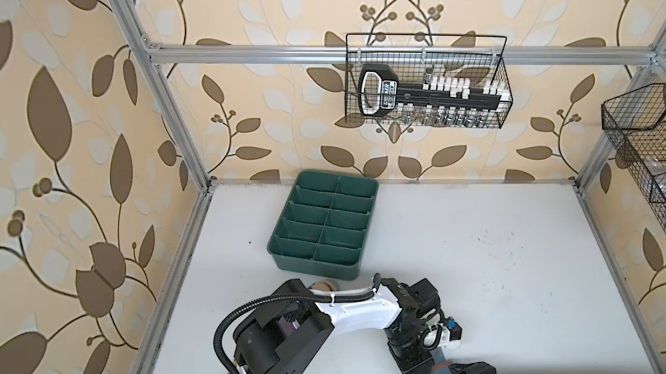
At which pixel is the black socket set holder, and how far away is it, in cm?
(437, 100), 84.7 cm
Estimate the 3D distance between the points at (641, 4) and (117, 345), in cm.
135.1
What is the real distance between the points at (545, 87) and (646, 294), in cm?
57.6
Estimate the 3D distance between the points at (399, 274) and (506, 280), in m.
0.275
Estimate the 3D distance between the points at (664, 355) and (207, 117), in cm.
128.6
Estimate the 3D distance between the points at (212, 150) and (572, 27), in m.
0.993
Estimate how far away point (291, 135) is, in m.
1.129
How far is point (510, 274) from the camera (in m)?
1.035
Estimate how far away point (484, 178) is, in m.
1.255
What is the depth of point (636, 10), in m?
0.865
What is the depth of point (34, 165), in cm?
66.6
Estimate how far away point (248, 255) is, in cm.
107.9
